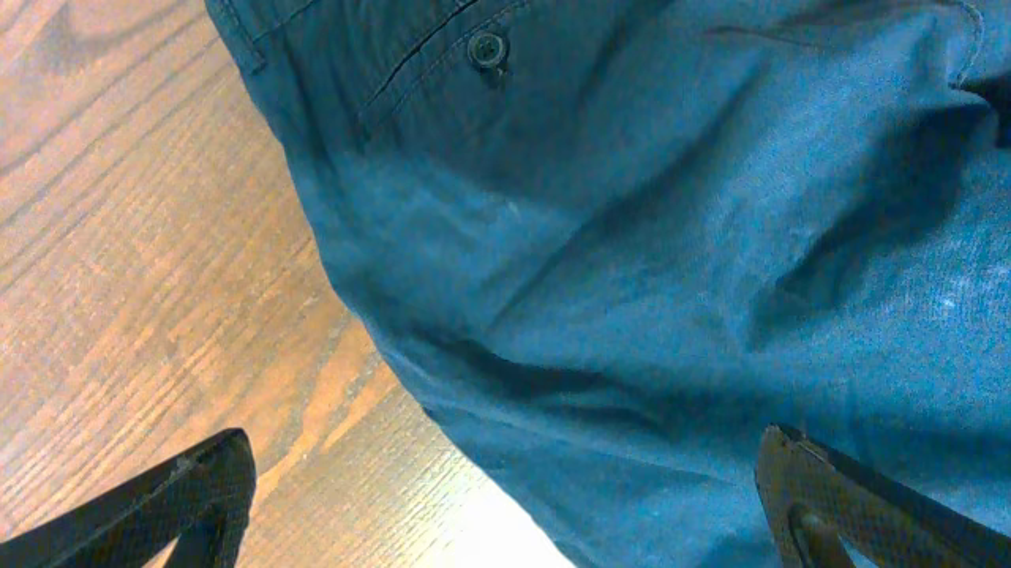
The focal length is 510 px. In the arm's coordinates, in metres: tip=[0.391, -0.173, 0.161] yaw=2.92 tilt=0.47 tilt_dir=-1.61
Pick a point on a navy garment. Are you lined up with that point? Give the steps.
Navy garment: pixel (657, 199)
Spot straight below the gripper: (527, 375)
Gap right in the image: about 0.047 m
Gap up in the image: about 0.067 m
Image right, in the arm's axes = (cos(yaw), sin(yaw)) = (cos(2.92), sin(2.92)) = (-0.976, 0.220)
Image up, in the arm's axes = (-sin(yaw), cos(yaw)) = (-0.220, -0.976)
Move = gap right * image right + gap up * image up = 0.047 * (-0.976, 0.220) + 0.067 * (-0.220, -0.976) = (-0.061, -0.055) m
New position = tip + move = (0.391, -0.173) + (-0.061, -0.055) = (0.330, -0.228) m
Length of the move = sqrt((-0.061)^2 + (-0.055)^2) = 0.082 m
Lined up (within 0.02 m)? 0.082 >= 0.02, so no
